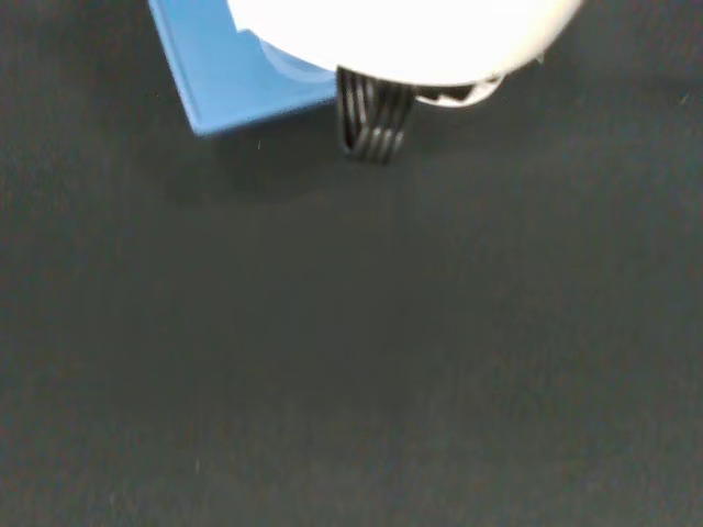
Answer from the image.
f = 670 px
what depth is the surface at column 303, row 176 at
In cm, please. Approx. 29.1 centimeters.
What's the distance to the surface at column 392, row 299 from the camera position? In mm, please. Approx. 280 millimeters.
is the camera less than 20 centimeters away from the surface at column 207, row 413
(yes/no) No.
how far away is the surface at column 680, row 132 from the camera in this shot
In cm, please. Approx. 29.4 centimeters.
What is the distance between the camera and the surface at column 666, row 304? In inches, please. Approx. 10.9 inches.
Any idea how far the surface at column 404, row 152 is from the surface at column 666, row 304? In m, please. Approx. 0.126 meters.
